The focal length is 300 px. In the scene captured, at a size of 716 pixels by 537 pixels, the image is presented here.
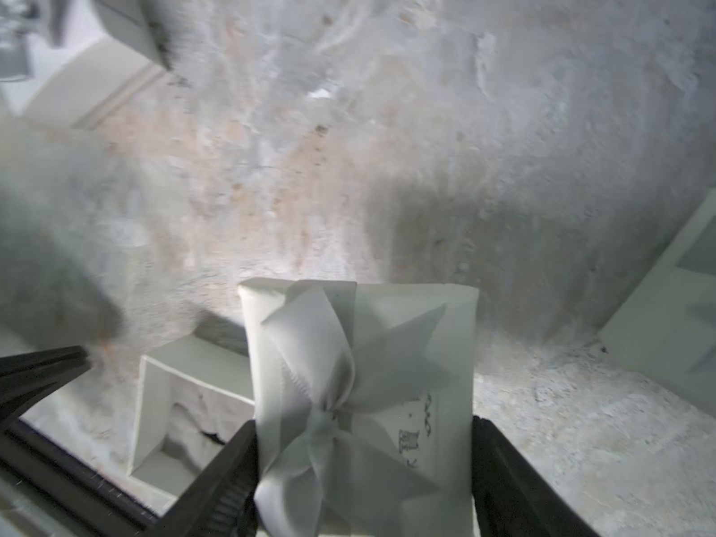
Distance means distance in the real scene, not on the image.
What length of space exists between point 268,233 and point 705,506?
0.244 metres

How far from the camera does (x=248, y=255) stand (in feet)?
0.582

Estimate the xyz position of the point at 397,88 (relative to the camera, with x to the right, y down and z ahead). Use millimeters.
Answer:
(20, -83, 148)

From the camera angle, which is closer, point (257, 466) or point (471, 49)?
point (257, 466)

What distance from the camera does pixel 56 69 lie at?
6.24 inches

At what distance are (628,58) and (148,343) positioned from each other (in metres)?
0.294

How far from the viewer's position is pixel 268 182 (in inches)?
6.66

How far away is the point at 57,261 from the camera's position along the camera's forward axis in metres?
0.213

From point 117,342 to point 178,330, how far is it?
5.2 cm

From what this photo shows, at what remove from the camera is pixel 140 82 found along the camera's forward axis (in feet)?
0.588

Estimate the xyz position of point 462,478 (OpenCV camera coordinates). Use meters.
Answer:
(0.027, 0.050, 0.077)

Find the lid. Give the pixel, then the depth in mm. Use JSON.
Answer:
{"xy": [363, 352], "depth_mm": 75}

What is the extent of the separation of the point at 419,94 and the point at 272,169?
0.085 m

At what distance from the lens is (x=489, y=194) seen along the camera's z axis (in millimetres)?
143

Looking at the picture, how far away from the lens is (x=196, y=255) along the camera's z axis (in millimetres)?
186

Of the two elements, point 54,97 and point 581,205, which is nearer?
point 581,205

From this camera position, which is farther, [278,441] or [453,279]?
[453,279]

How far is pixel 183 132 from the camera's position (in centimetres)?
17.9
